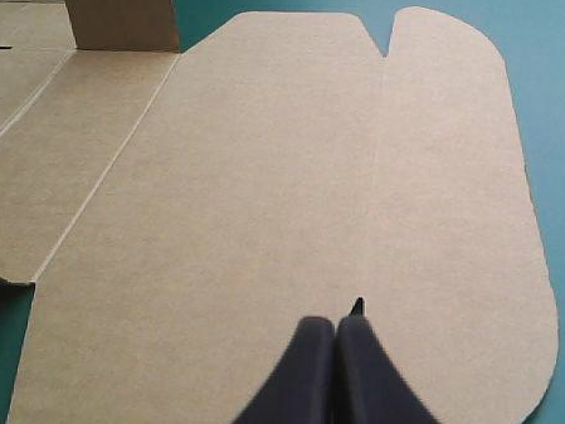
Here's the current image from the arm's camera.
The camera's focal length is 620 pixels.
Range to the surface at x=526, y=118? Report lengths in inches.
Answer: About 17.3 inches.
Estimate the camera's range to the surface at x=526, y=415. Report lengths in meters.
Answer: I'd estimate 0.266 meters.
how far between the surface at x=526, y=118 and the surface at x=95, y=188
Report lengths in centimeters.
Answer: They're about 30.1 centimeters apart.
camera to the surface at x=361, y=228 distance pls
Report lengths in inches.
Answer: Around 14.4 inches.
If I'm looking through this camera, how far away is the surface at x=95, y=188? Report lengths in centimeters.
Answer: It's 40.2 centimeters away.
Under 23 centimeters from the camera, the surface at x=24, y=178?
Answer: no
